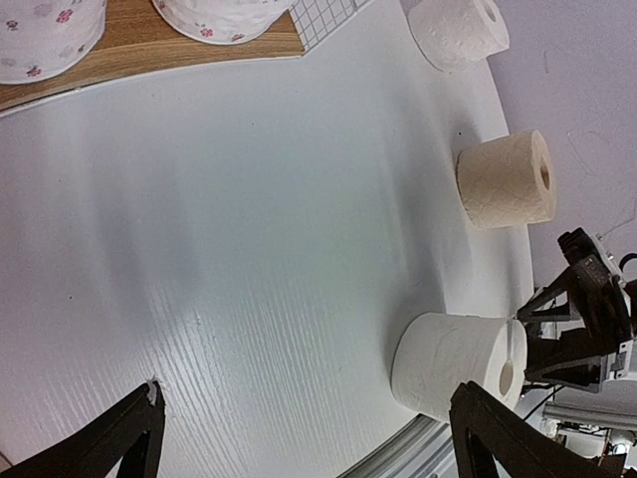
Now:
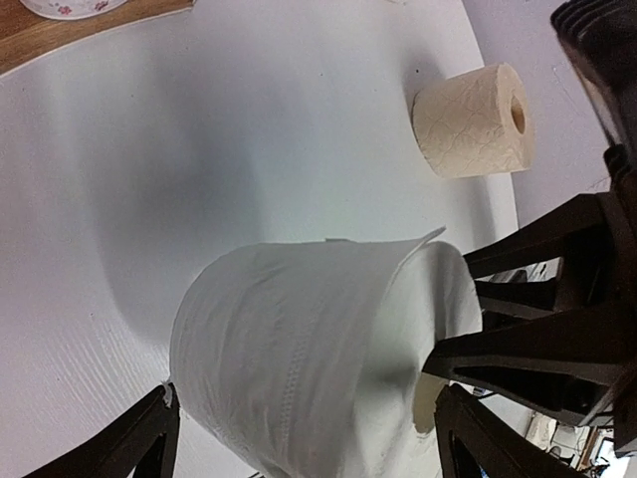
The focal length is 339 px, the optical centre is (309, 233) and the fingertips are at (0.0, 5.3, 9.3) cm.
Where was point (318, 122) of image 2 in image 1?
[390, 172]
